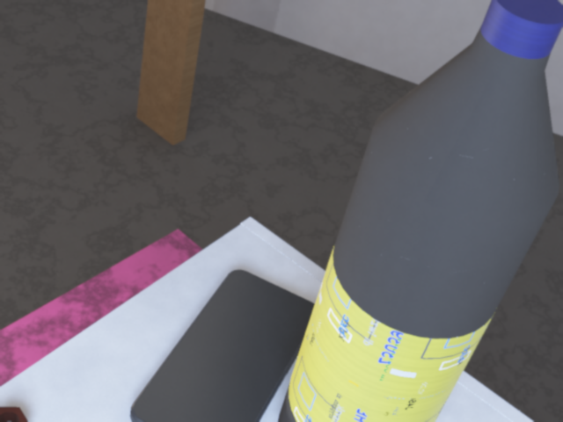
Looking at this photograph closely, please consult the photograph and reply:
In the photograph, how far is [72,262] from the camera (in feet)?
7.438

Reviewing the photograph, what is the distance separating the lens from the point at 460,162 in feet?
1.179

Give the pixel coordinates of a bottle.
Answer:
(434, 229)

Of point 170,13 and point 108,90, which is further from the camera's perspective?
point 108,90

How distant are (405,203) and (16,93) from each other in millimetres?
2547

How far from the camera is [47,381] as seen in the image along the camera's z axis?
54.0 centimetres

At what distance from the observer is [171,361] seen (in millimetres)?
558

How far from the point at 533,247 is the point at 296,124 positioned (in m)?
0.855

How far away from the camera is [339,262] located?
0.431 m

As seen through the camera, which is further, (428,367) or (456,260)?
(428,367)

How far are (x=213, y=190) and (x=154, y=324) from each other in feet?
6.553

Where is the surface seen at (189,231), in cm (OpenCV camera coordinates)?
(-25.6, 5.8, 243.2)

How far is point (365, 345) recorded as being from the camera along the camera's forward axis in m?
0.431

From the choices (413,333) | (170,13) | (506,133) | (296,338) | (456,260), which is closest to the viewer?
(506,133)

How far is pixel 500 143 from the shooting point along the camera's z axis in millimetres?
356

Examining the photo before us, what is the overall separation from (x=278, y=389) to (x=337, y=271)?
16.0cm

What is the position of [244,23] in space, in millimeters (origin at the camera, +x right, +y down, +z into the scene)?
(-138, -712, 3307)

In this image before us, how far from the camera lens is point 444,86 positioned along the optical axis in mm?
365
